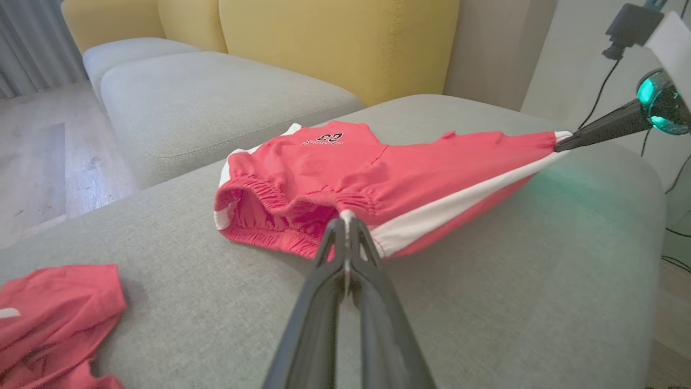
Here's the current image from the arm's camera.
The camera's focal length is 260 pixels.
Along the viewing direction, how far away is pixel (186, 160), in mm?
roughly 485 mm
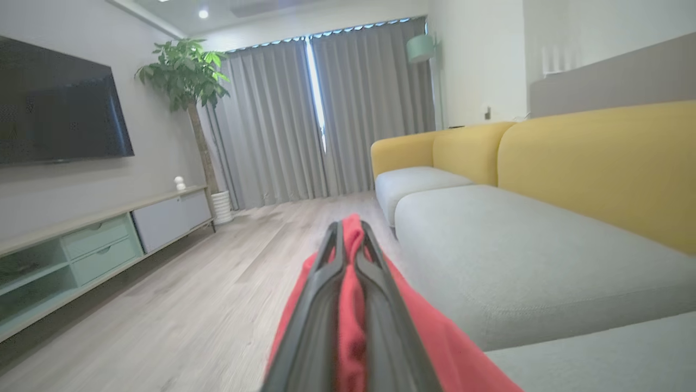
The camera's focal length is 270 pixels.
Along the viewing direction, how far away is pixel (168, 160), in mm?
roughly 2639 mm
